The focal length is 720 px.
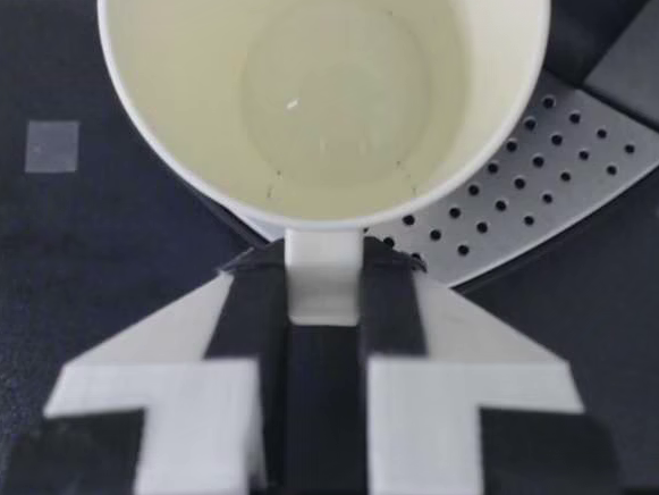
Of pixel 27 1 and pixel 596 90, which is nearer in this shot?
pixel 596 90

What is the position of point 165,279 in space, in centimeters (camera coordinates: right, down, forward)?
(-5.7, 1.1, 24.9)

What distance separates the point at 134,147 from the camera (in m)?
0.256

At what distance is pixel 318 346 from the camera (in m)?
0.244

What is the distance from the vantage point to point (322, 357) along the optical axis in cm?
24.4

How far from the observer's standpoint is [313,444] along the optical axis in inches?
9.44

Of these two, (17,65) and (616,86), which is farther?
(17,65)

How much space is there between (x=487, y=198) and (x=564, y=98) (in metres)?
0.041

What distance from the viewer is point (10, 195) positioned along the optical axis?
25.4cm

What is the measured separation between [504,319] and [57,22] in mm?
191

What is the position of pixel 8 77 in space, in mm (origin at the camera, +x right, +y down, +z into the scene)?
(-116, -61, 260)

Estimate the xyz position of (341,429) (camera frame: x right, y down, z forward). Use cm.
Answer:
(0.4, 6.1, 24.0)

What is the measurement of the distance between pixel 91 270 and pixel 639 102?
184 millimetres

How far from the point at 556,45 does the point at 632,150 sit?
0.040 metres

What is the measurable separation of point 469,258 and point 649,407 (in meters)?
0.087

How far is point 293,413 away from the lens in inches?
9.50

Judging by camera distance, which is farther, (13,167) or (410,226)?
(13,167)

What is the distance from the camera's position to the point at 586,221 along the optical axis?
21.8 centimetres

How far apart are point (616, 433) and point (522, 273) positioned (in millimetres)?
61

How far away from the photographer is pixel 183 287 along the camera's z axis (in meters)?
0.248

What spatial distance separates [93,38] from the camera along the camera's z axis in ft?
0.857
